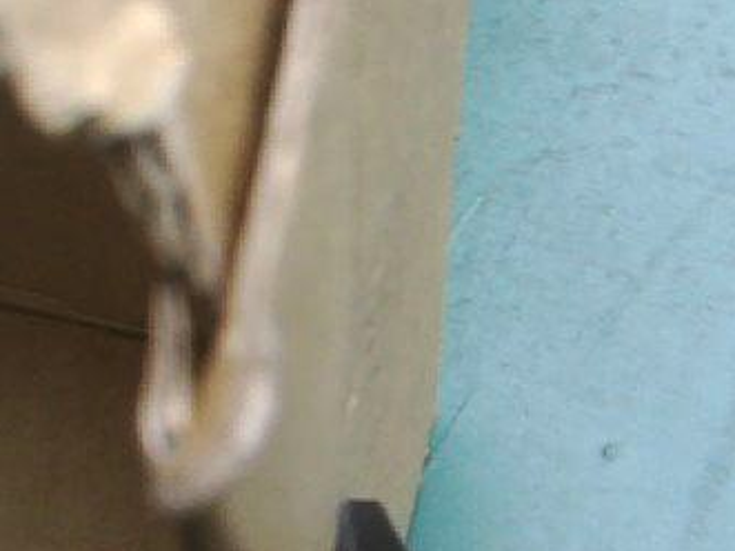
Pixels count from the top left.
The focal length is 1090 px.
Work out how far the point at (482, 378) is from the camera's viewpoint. 247mm
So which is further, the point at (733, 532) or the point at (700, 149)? The point at (700, 149)
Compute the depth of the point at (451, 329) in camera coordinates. 252mm
